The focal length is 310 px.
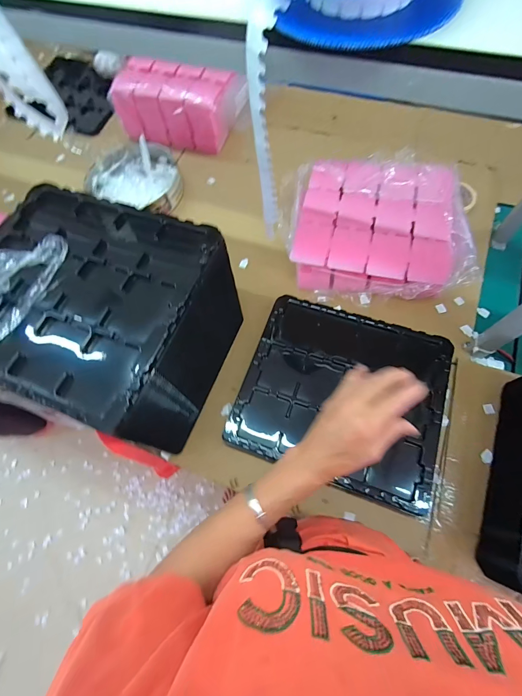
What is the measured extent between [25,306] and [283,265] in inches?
21.07

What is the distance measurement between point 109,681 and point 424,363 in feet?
2.068

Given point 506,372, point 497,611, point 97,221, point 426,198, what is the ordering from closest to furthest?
1. point 497,611
2. point 97,221
3. point 506,372
4. point 426,198

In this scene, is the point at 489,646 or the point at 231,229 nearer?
the point at 489,646

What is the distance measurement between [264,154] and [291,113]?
2.293 ft

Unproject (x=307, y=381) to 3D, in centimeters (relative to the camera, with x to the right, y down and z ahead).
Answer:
(9.4, 6.8, 63.3)

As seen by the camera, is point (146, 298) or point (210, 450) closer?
point (146, 298)

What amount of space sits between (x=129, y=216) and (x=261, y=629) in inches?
22.15

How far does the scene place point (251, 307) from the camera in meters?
0.724

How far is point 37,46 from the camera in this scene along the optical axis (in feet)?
3.965

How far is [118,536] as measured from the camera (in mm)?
1294

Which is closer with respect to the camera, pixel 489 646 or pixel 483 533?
pixel 489 646

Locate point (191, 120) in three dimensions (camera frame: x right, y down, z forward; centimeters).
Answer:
(-20.1, -65.7, 90.7)

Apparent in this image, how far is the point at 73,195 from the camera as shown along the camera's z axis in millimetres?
546

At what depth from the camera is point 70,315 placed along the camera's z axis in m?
0.461

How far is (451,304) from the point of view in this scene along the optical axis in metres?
0.707

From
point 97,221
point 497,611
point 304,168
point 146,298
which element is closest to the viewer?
point 497,611

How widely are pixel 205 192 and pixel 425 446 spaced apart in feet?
2.812

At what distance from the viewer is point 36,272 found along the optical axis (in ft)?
1.607

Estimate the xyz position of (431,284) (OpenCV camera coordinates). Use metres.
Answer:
(0.351, -0.131, 0.645)

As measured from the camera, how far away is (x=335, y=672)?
0.170 meters

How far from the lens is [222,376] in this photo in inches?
26.38

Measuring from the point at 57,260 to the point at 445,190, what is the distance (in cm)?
78.3
